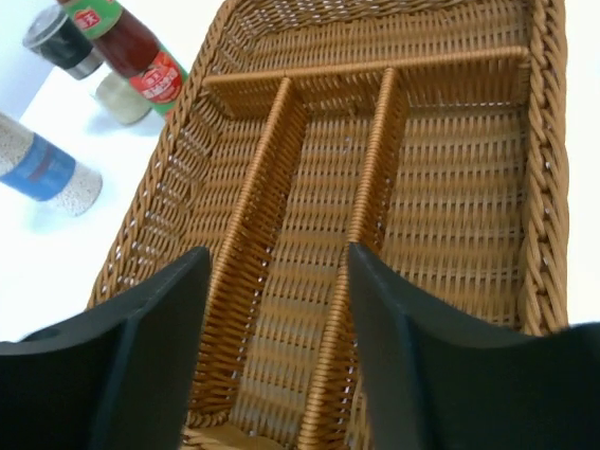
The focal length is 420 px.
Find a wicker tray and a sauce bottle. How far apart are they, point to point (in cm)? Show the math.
Wicker tray: at (319, 158), depth ~ 34.4 cm
Sauce bottle: at (119, 36), depth ~ 35.7 cm
Offset across the image ~ 20.3 cm
Depth offset = 35.7 - 34.4 = 1.3 cm
Distance = sqrt(offset across the image**2 + depth offset**2) = sqrt(20.3**2 + 1.3**2) = 20.3 cm
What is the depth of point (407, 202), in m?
0.29
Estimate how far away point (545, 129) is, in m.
0.22
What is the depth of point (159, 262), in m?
0.34
